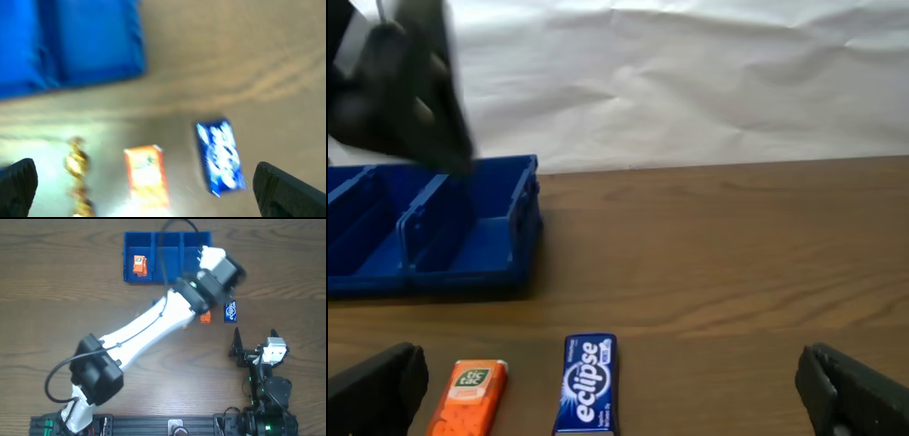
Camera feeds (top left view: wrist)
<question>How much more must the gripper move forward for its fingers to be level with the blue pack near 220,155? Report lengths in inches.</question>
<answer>4.9 in more.</answer>
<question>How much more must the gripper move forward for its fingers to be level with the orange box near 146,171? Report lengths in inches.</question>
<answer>4.4 in more.</answer>
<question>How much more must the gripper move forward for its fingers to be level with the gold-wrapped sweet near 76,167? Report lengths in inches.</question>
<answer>4.3 in more.</answer>
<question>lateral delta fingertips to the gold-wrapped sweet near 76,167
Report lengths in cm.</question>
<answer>Around 7.7 cm left.</answer>
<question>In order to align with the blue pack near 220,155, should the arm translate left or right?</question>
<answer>Pretty sure it's right.</answer>
